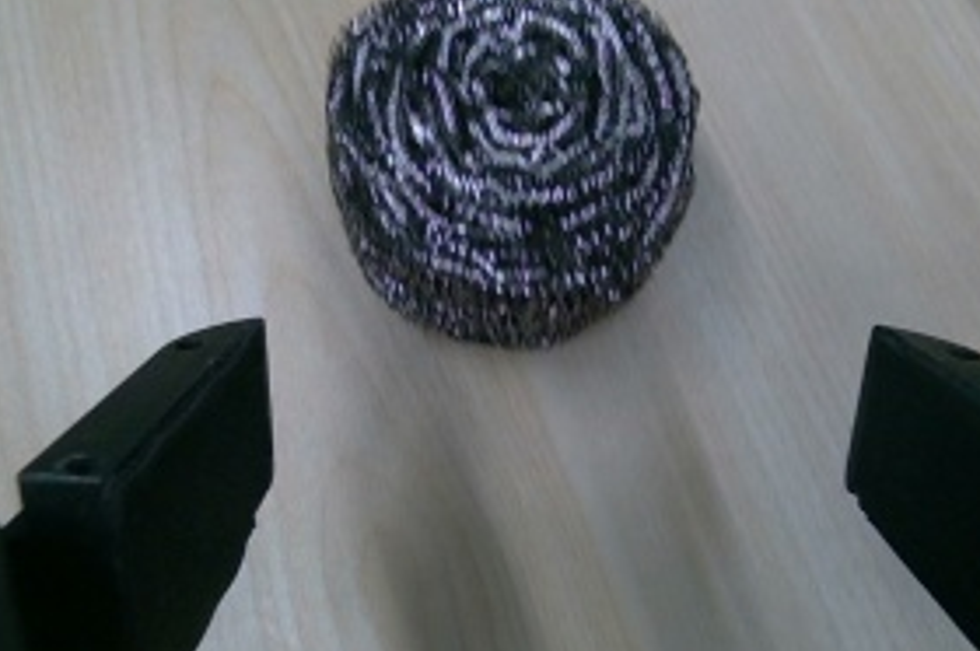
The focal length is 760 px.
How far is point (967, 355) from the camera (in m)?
0.082
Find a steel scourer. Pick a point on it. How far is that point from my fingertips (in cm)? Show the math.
Where the fingertips would meet: at (545, 348), depth ≈ 11.2 cm
Steel scourer: at (509, 138), depth ≈ 10.7 cm
Forward = object depth - fingertip depth = 10.7 - 11.2 = -0.5 cm
Right of the fingertips ≈ -0.5 cm
Down from the fingertips ≈ -3.0 cm
Total distance = √(forward² + right² + down²) = √((-0.5)² + (-0.5)² + (-3.0)²) = 3.1 cm
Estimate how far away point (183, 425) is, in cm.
7.2
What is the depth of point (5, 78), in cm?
15.7
